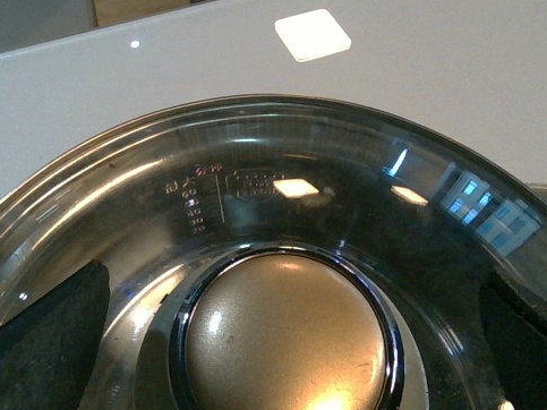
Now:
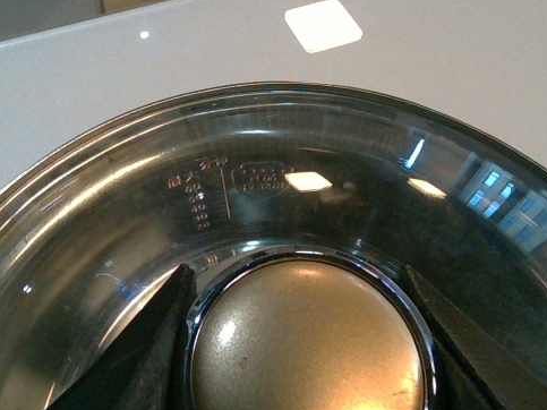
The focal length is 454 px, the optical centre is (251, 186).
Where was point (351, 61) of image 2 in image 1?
[341, 71]
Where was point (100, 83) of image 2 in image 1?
[95, 94]
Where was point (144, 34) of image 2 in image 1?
[137, 45]
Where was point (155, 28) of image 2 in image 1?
[148, 40]
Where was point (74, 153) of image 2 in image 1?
[72, 162]
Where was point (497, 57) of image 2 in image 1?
[482, 66]
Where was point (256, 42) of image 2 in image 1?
[248, 53]
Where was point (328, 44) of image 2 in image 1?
[319, 55]
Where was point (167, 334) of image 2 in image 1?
on the gripper
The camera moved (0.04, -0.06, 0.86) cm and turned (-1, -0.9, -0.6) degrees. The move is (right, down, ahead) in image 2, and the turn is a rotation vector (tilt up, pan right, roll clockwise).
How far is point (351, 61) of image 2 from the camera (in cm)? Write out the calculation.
Match in image 1: (341, 71)
Lens distortion: small
Without the rotation = (341, 71) rotated by (1, 0.9, 0.6) degrees = (350, 63)
Parallax in y = 63 - 61 = 2 px, too small to triangulate
Depth by eye: about 42.2 cm
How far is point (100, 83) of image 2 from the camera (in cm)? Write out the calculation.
Match in image 1: (95, 94)
Lens distortion: small
Without the rotation = (95, 94) rotated by (1, 0.9, 0.6) degrees = (103, 85)
Parallax in x = 103 - 100 = 3 px, too small to triangulate
Depth by eye: about 41.5 cm
